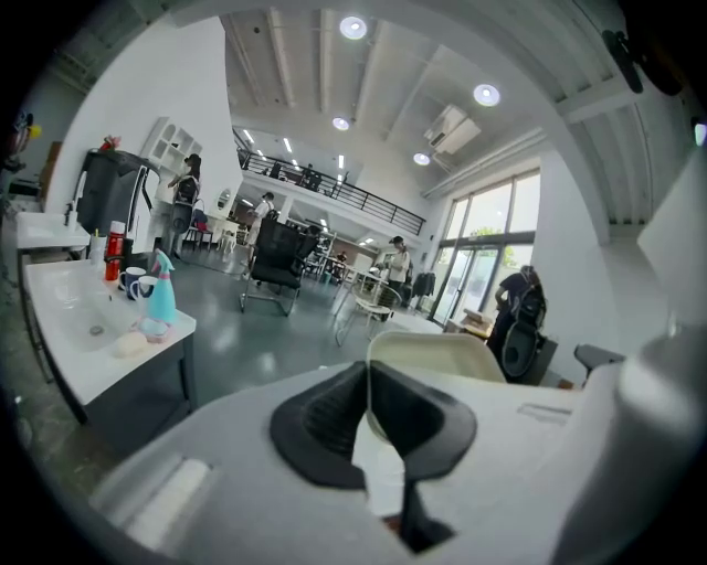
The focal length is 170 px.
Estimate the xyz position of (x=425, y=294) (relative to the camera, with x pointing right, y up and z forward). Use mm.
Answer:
(1871, -430, 4543)

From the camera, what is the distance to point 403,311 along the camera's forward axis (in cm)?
453.8

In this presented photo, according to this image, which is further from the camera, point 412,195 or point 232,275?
point 412,195

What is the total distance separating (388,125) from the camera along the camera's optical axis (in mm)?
4306

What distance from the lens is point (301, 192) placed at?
16.341 feet

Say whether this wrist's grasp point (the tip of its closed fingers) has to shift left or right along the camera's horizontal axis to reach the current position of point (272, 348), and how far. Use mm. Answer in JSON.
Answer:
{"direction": "left", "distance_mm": 664}

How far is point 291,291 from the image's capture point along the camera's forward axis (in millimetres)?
2511

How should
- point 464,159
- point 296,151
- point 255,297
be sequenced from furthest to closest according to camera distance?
1. point 296,151
2. point 464,159
3. point 255,297

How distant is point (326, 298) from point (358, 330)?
107.5 centimetres

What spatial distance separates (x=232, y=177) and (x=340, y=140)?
395.0 centimetres

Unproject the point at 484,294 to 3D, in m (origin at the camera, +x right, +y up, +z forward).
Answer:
(2.711, -0.331, 3.138)

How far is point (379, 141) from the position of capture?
5068 mm

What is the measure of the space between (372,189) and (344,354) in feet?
18.55

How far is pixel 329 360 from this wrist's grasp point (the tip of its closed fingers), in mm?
1328

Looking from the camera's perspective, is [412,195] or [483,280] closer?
[483,280]

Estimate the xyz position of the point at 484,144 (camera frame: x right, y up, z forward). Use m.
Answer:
(3.440, 3.751, 3.177)

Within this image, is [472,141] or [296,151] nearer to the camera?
[472,141]

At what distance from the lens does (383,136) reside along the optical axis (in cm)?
483.3

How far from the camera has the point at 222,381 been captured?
639mm

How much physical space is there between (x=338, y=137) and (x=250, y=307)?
20.821 feet

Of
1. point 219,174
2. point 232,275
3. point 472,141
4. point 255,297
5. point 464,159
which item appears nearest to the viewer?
point 255,297

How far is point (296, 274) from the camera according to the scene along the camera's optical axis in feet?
7.52

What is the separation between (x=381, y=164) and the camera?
5.34 meters

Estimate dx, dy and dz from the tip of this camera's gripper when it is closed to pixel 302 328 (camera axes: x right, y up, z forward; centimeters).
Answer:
(-59.1, -44.5, 148.1)

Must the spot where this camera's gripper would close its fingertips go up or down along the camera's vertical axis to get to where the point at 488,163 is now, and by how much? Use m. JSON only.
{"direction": "up", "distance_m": 2.918}

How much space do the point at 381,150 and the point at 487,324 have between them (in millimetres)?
6342

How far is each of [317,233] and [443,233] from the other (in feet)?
14.76
